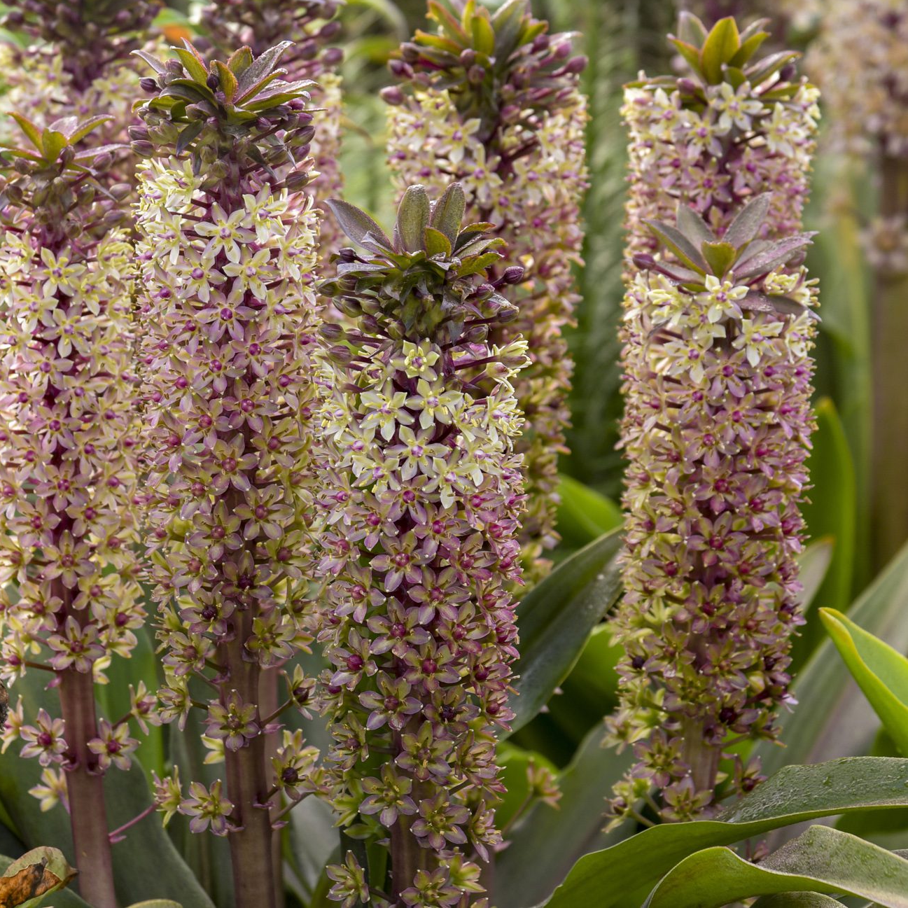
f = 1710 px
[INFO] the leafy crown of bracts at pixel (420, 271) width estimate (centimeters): 7.1
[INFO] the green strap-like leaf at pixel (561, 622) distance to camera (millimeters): 844
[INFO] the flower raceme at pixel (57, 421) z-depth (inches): 27.3
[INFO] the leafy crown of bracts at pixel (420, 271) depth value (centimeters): 64.9
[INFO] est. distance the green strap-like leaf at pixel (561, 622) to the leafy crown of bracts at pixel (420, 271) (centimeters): 26.3
